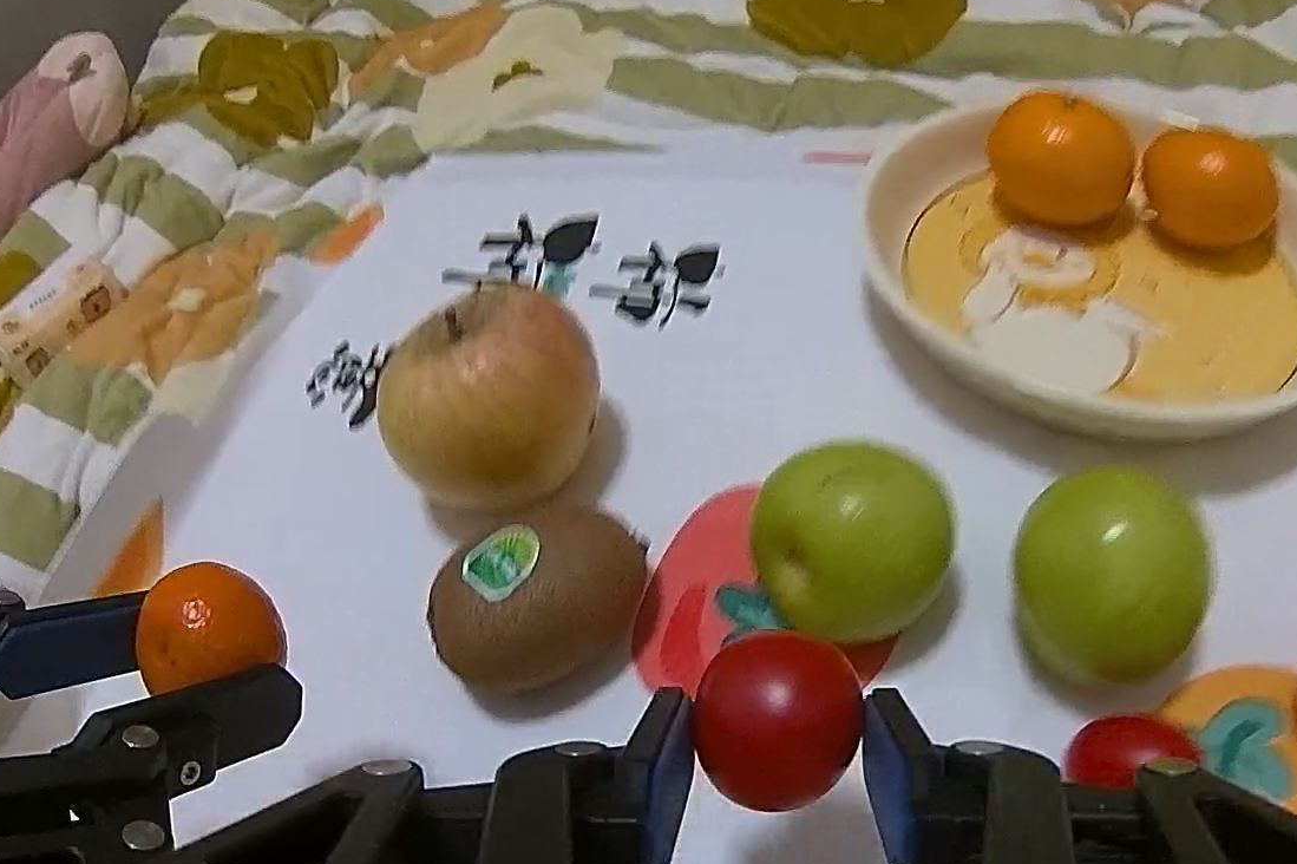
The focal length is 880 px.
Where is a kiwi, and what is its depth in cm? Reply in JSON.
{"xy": [537, 602], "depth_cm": 22.1}
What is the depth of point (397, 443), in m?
0.249
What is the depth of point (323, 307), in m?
0.371
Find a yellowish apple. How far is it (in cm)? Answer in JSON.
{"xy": [490, 396], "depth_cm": 23.9}
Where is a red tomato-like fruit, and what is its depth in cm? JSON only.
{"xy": [779, 720], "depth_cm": 13.2}
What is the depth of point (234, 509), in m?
0.299
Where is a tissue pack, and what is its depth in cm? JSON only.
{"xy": [51, 319], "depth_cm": 64.9}
